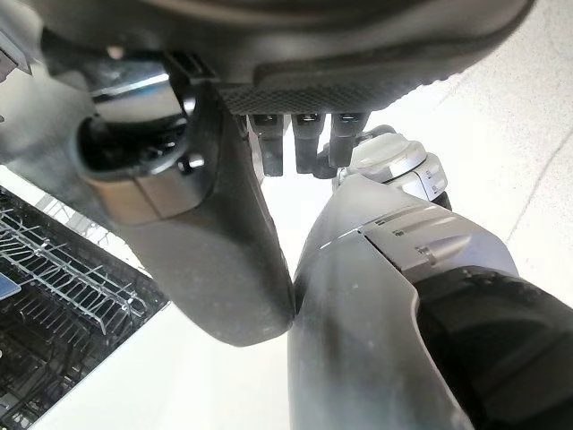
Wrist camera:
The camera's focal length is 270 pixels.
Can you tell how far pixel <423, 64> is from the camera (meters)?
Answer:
0.057m
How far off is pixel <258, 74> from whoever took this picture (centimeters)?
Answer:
5.9cm
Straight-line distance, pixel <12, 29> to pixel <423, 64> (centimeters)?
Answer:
31.7cm
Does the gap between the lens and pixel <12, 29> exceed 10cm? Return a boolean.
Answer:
true
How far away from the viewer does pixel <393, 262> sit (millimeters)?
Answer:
83mm
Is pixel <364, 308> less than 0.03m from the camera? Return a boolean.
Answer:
false
